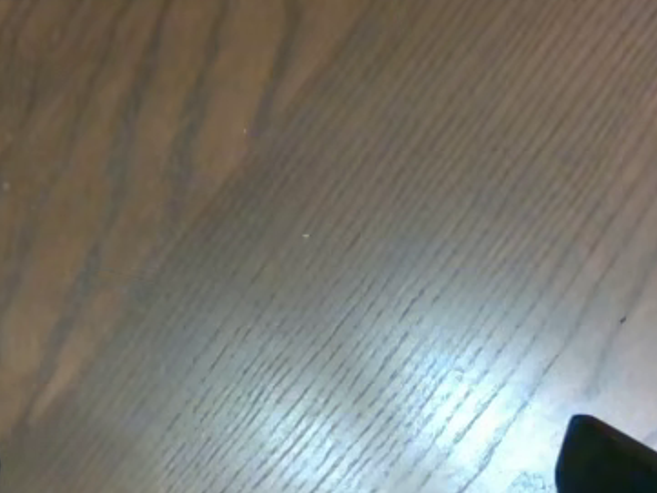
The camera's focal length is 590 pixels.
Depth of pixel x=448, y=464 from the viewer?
0.26 m.
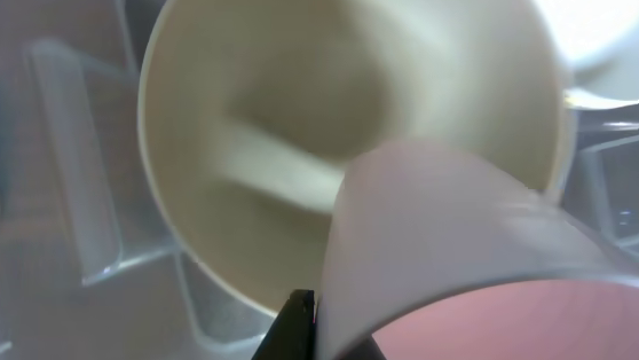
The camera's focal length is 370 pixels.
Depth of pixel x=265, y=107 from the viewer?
0.20 m.
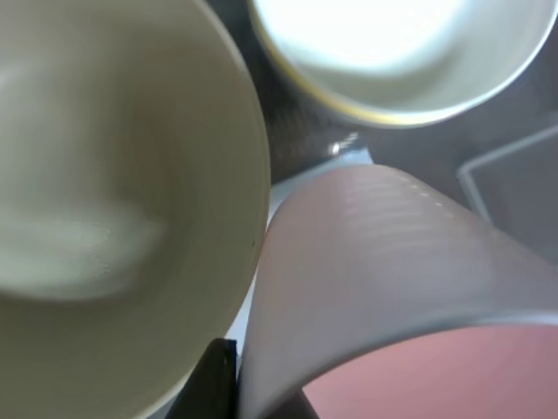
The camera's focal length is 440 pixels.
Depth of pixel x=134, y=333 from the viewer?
0.16 m.
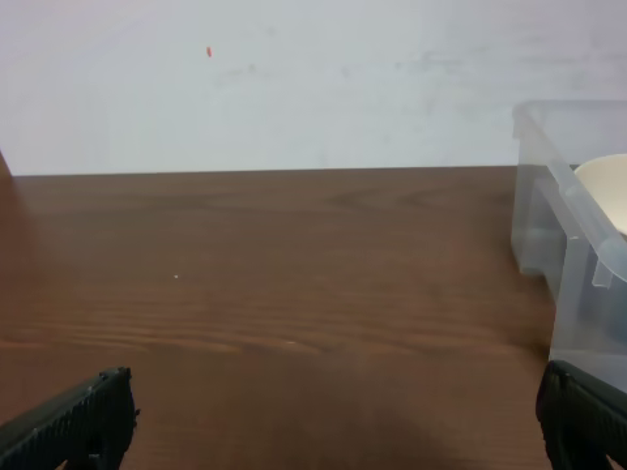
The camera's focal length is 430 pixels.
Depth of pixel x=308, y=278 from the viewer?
0.40 m.
